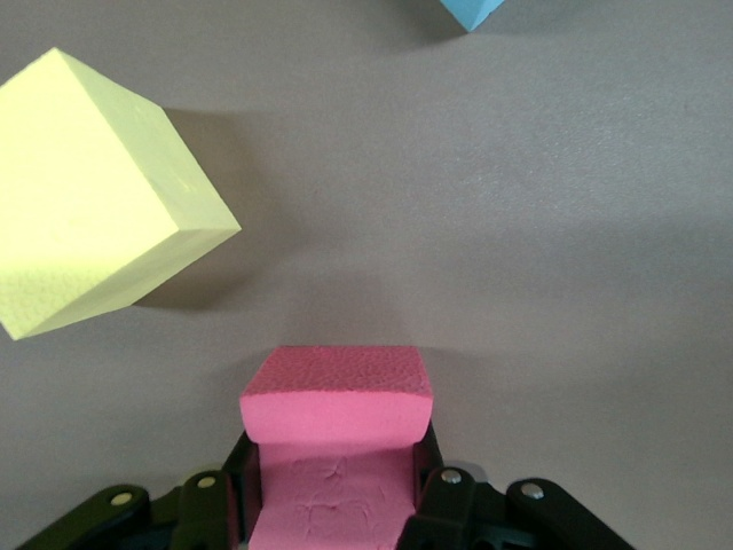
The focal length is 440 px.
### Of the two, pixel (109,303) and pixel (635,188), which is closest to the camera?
pixel (109,303)

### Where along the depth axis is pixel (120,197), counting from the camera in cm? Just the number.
12.4

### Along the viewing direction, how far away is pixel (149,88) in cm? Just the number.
18.1

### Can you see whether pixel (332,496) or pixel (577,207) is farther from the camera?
pixel (577,207)

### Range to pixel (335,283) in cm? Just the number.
18.7

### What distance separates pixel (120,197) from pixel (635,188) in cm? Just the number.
19.1

